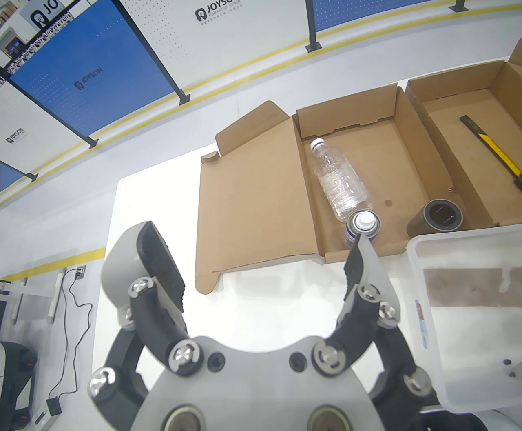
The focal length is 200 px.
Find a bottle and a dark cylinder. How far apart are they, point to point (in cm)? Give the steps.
Bottle: pixel (345, 190), depth ≈ 33.7 cm
Dark cylinder: pixel (439, 214), depth ≈ 27.4 cm
Offset across the image ≈ 12.4 cm
Depth offset = 33.7 − 27.4 = 6.3 cm
Distance = √(offset across the image² + depth offset²) = √(12.4² + 6.3²) = 13.9 cm
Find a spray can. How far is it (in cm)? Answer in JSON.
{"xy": [363, 222], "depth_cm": 25.9}
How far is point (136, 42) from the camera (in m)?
1.69
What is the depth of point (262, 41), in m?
1.85
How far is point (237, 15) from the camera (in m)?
1.63
